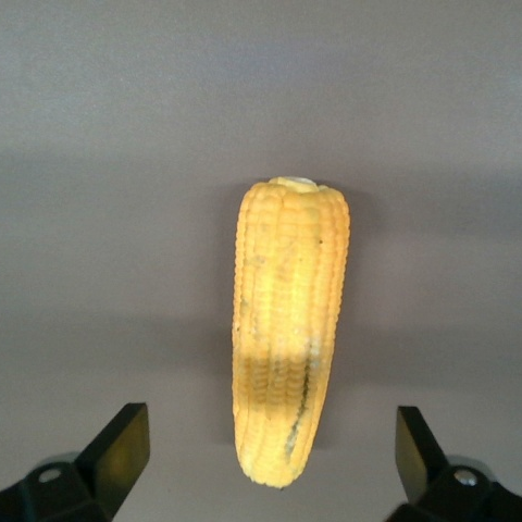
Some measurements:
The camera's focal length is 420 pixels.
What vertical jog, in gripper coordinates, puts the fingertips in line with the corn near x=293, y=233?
up 7.0 centimetres

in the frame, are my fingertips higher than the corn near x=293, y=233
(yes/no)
no

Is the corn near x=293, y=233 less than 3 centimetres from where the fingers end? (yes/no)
no

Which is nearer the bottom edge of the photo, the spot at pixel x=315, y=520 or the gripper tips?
the spot at pixel x=315, y=520

